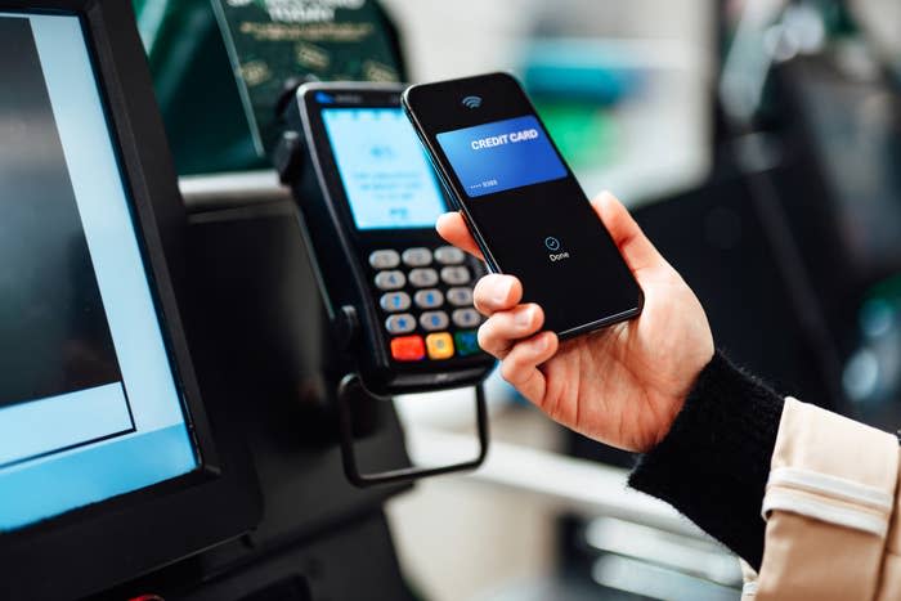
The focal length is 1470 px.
[request] Work out how far the smartphone at column 523, row 200 is from the camera's viewpoint.
[reply] It's 71 cm away.
[request] Work out how far the payment terminal at column 381, row 240 is from the camera's viewpoint.
[reply] It's 72 cm away.
[request] Work out how far point column 92, row 88 is from the camera's viewpoint.
[reply] It's 63 cm away.
[request] Work out how far point column 143, row 94 is from the camera's viewpoint.
[reply] It's 66 cm away.
[request] Work out how far point column 183, row 507 is from the camera's viewpoint.
[reply] It's 63 cm away.
